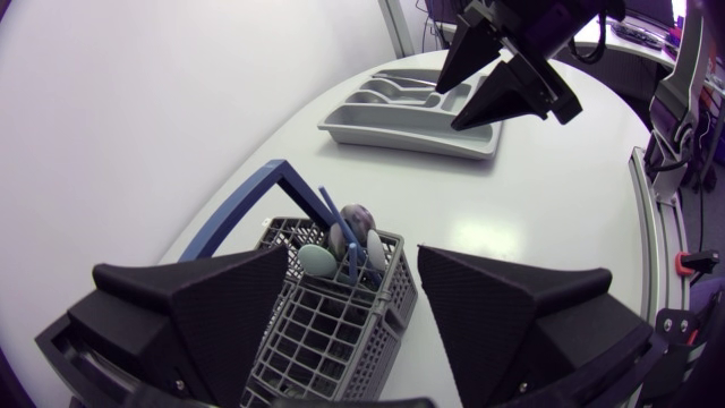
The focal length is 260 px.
Question: If you measured straight from the basket at (329, 323) to the point at (187, 66) with a ruler, what would you get?
Answer: 65.5 cm

Question: How far away from the viewer does the basket at (329, 323) sit?
Answer: 17.1 cm

Question: Where along the depth axis is the point at (317, 384), counting from the camera?
Answer: 13.5 cm

Question: which one is more distant the point at (222, 312) or the point at (189, 107)
Answer: The point at (189, 107)

Question: Estimate the extra distance from the camera to the point at (164, 258) compared with the point at (457, 173).
Answer: 11.8 cm

Question: Which one's further back, the point at (187, 66) or the point at (325, 292)?
Answer: The point at (187, 66)

